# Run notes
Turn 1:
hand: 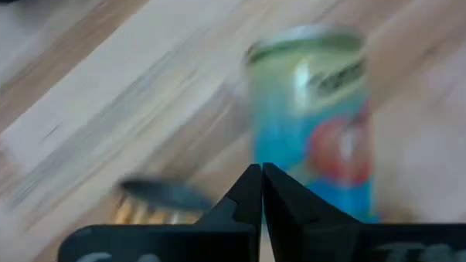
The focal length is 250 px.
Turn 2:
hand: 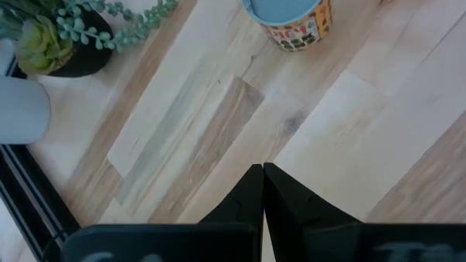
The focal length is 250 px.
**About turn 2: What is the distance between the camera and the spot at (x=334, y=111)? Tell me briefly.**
The camera is 214 millimetres from the spot at (x=334, y=111).

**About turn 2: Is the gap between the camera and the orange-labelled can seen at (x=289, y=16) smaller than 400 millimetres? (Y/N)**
Y

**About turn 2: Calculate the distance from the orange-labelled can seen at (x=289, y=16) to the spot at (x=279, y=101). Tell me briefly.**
My estimate is 80 millimetres.

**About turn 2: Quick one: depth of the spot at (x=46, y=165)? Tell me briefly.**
Depth: 387 millimetres.

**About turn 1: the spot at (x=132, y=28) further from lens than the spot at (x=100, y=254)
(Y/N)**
Y

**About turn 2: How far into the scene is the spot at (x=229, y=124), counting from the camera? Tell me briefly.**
Roughly 257 millimetres from the viewpoint.

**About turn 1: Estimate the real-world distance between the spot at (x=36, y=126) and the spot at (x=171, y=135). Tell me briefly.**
Best guess: 122 millimetres.

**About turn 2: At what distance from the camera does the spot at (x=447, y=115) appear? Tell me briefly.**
Depth: 181 millimetres.

